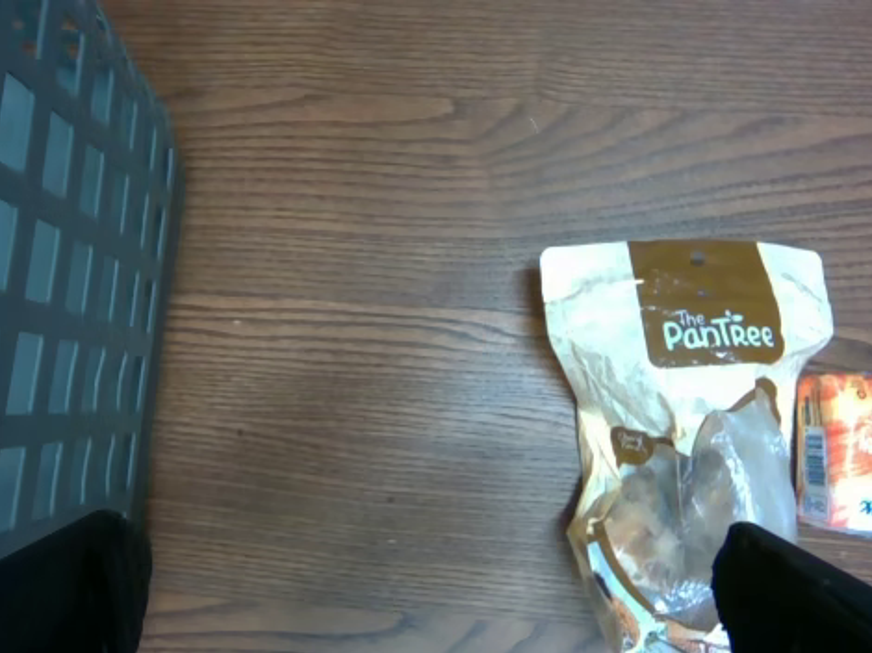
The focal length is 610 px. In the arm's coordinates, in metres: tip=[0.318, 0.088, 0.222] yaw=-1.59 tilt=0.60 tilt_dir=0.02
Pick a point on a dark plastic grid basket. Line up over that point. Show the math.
Dark plastic grid basket: at (8, 175)
Where the gripper would land: (436, 460)
Error right in the image ≈ -0.124 m
Error up in the image ≈ 0.091 m
Image right, in the arm's axes = (cos(yaw), sin(yaw)) = (cos(-1.59), sin(-1.59)) = (-0.019, -1.000)
Image up, in the arm's axes = (-sin(yaw), cos(yaw)) = (1.000, -0.019)
Move = error right × image right + error up × image up = -0.124 × (-0.019, -1.000) + 0.091 × (1.000, -0.019) = (0.093, 0.122) m
Goal = tip + move = (0.318, 0.088) + (0.093, 0.122) = (0.411, 0.210) m
Length of the move = √(0.093² + 0.122²) = 0.153 m
Lined up before moving (within 0.02 m)? 0.153 ≥ 0.02, so no
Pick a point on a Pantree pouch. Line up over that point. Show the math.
Pantree pouch: at (689, 321)
Where the gripper would land: (436, 460)
Error right in the image ≈ 0.119 m
Error up in the image ≈ 0.067 m
Image right, in the arm's axes = (cos(yaw), sin(yaw)) = (cos(-1.59), sin(-1.59)) = (-0.019, -1.000)
Image up, in the arm's axes = (-sin(yaw), cos(yaw)) = (1.000, -0.019)
Move = error right × image right + error up × image up = 0.119 × (-0.019, -1.000) + 0.067 × (1.000, -0.019) = (0.065, -0.120) m
Goal = tip + move = (0.318, 0.088) + (0.065, -0.120) = (0.383, -0.032) m
Length of the move = √(0.065² + (-0.120)²) = 0.136 m
Lined up before moving (within 0.02 m)? 0.136 ≥ 0.02, so no
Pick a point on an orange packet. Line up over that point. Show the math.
Orange packet: at (865, 446)
Where the gripper would land: (436, 460)
Error right in the image ≈ 0.210 m
Error up in the image ≈ 0.009 m
Image right, in the arm's axes = (cos(yaw), sin(yaw)) = (cos(-1.59), sin(-1.59)) = (-0.019, -1.000)
Image up, in the arm's axes = (-sin(yaw), cos(yaw)) = (1.000, -0.019)
Move = error right × image right + error up × image up = 0.210 × (-0.019, -1.000) + 0.009 × (1.000, -0.019) = (0.005, -0.210) m
Goal = tip + move = (0.318, 0.088) + (0.005, -0.210) = (0.323, -0.122) m
Length of the move = √(0.005² + (-0.210)²) = 0.210 m
Lined up before moving (within 0.02 m)? 0.210 ≥ 0.02, so no
